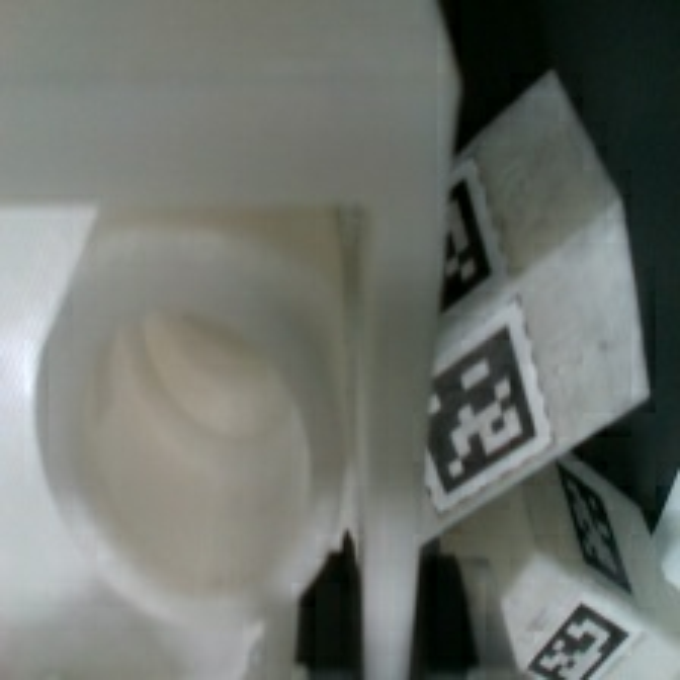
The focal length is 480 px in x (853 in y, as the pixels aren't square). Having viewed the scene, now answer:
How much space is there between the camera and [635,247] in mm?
121

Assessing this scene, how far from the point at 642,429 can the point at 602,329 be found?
0.233ft

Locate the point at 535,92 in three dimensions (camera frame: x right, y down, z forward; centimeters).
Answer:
(4.0, -2.9, 10.2)

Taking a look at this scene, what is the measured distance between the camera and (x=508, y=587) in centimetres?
12.0

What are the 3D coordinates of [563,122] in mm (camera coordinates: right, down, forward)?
(43, -23, 94)

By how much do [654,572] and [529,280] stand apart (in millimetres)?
97

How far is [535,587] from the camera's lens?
12.0 cm

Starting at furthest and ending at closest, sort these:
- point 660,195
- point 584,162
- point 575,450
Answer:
point 575,450 → point 660,195 → point 584,162

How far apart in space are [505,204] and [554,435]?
0.095ft

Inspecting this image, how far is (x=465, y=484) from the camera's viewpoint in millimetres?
103

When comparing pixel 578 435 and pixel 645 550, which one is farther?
pixel 645 550

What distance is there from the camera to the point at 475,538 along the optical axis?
0.125 meters

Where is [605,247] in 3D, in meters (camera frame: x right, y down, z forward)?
(0.045, -0.008, 0.083)

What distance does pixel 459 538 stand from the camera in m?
0.128

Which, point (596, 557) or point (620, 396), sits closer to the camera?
point (620, 396)

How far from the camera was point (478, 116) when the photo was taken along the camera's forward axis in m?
0.105

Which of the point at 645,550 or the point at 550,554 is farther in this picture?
the point at 645,550

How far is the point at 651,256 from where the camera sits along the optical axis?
122 mm

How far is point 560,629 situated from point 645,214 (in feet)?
0.210

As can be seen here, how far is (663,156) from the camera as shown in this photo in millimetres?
112

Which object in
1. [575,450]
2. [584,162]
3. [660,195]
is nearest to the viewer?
[584,162]

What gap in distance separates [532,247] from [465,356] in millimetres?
16

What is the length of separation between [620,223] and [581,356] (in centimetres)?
1.7
